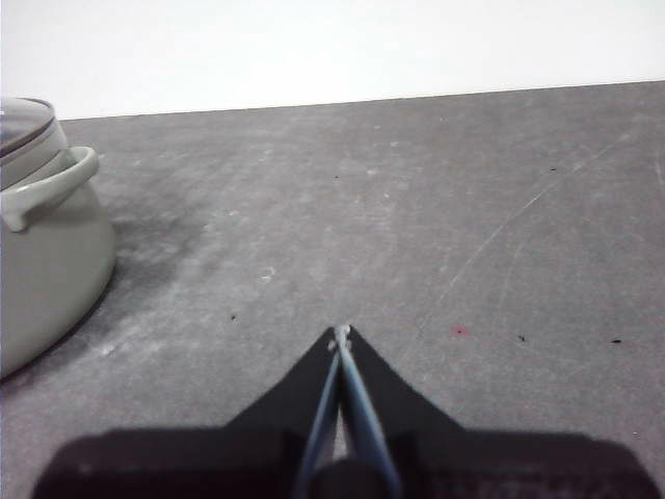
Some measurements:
> How far from the spot at (414,413) is the spot at (429,35)? Report lengths in cm.
69.4 cm
> How far from the spot at (211,41) is the spot at (316,31)? Report lengths in cm.
17.2 cm
> How far from the spot at (263,346) is the spot at (88,111)? Report lengths in cm.
75.2 cm
> What's the distance from my viewpoint to the spot at (177,22)? Report lengths in cm.
73.8 cm
> Tell me if the spot at (211,41) is nearer to the camera than 200 cm.
Yes
> Estimate the distance between the camera and the spot at (414,413). Report lengths in cm.
8.3 cm
> Tell me: the spot at (88,111) or the spot at (429,35), which is nearer the camera?
The spot at (429,35)
